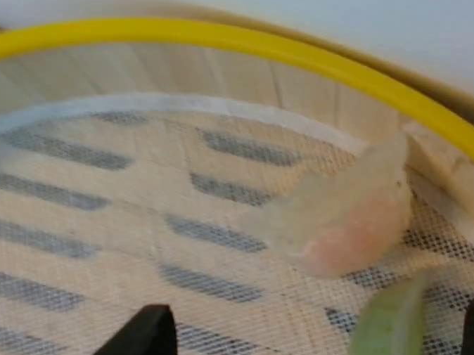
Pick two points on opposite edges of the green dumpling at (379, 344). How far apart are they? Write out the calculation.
True size ≈ 1.9 cm
Endpoints: (350, 341), (423, 349)
Size in the image = √((423 − 350)² + (349 − 341)²) = 73 px
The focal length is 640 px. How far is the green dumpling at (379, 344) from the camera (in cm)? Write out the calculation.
Distance from the camera = focal length × true size / size in the image = 640 × 1.9 / 73 = 16.7 cm
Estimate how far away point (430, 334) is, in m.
0.170
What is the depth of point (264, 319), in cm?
17.3
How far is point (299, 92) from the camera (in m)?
0.170
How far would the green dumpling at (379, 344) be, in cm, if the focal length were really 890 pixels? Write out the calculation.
Distance from the camera = focal length × true size / size in the image = 890 × 1.9 / 73 = 23.2 cm
